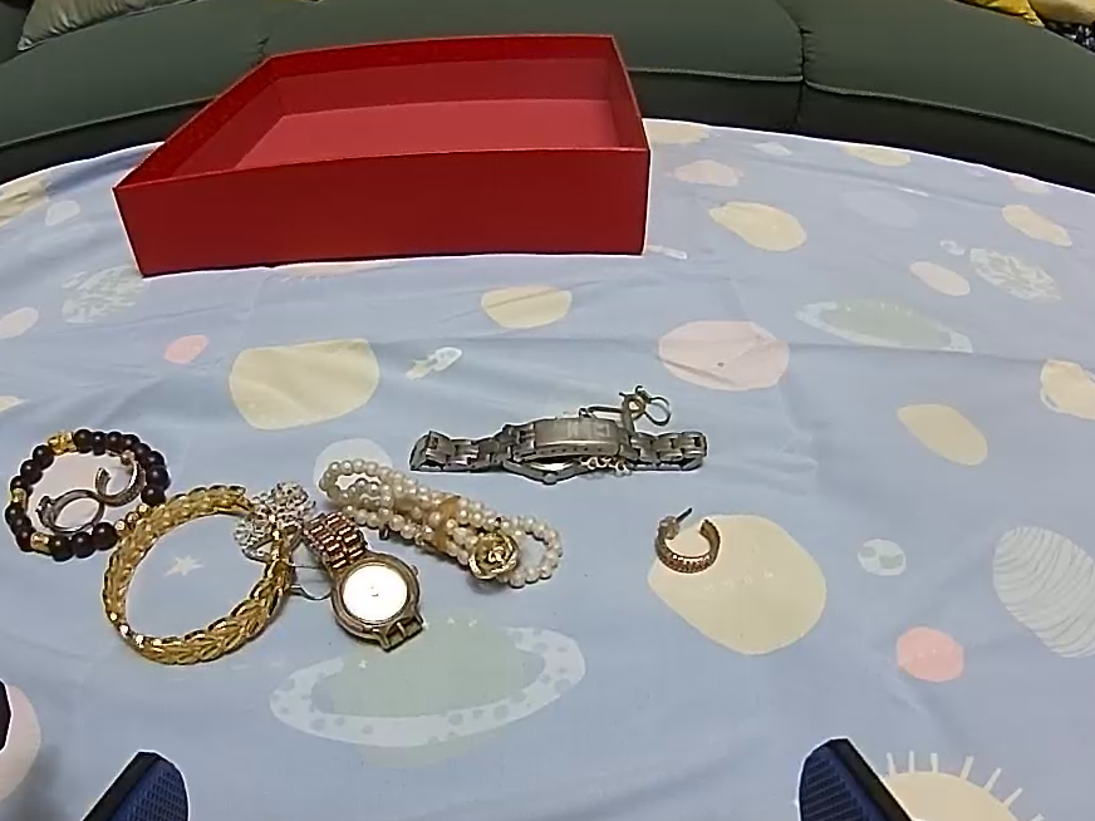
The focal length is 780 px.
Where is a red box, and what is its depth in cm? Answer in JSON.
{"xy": [266, 196], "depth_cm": 29.8}
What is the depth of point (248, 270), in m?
0.325
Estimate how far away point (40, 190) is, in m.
0.432
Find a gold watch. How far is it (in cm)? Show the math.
Position in the image: (377, 593)
Opposite edges: (331, 590), (404, 563)
Size in pixels = √((404 − 331)² + (590 − 563)²) = 78 px
Physical size ≈ 2.0 cm
Depth = focal length × physical size / size in pixels = 780 × 2.0 / 78 = 20.0 cm
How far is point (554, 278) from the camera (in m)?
0.299
